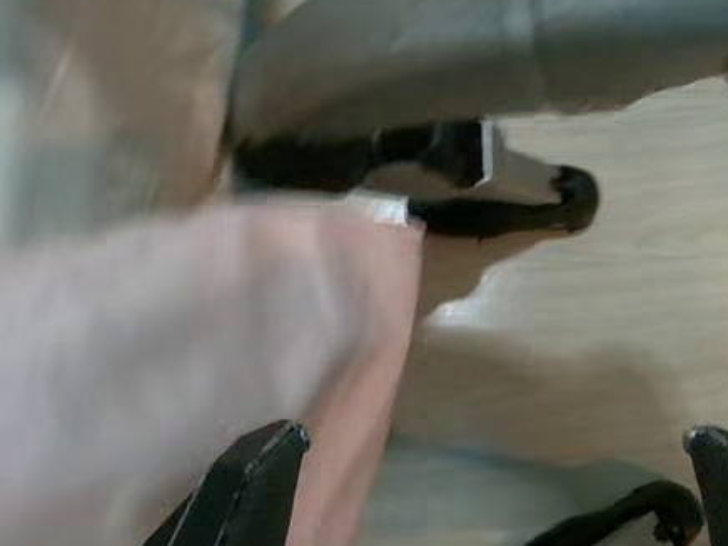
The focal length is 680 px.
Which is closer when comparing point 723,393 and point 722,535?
point 722,535

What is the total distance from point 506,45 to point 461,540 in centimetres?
50.1

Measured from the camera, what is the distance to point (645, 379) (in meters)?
0.61

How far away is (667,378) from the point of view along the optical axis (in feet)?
2.00

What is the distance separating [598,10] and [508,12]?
31 mm

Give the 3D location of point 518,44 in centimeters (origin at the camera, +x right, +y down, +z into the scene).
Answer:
(5.2, -7.7, 22.6)

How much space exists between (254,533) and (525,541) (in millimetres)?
578

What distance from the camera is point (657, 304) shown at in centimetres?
62.3

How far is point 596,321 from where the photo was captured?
2.064 feet

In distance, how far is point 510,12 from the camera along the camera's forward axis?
22.5 centimetres

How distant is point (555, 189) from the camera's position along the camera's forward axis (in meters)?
0.60

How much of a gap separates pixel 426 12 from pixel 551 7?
47mm

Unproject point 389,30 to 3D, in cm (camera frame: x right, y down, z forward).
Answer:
(1.0, -9.0, 25.3)

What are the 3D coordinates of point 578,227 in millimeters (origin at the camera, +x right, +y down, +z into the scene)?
(207, -44, 640)

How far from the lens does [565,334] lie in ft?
2.07

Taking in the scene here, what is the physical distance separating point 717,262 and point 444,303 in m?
0.26

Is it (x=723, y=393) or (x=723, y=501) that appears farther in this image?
(x=723, y=393)

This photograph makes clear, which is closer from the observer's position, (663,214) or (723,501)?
(723,501)

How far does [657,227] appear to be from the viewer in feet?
2.09

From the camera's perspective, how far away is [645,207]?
0.64 metres

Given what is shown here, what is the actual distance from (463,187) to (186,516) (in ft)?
1.23
